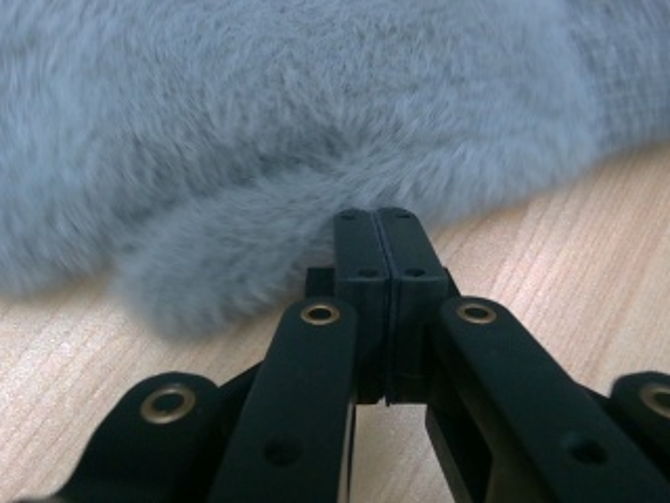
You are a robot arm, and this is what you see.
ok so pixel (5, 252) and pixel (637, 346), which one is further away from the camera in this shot Pixel (637, 346)
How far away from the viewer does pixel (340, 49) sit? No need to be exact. 111 mm
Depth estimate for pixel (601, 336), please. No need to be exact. 115 mm
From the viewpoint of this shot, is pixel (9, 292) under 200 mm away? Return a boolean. True
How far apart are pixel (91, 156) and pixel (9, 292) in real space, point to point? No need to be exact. 39 mm
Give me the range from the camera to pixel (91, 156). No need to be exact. 97 mm
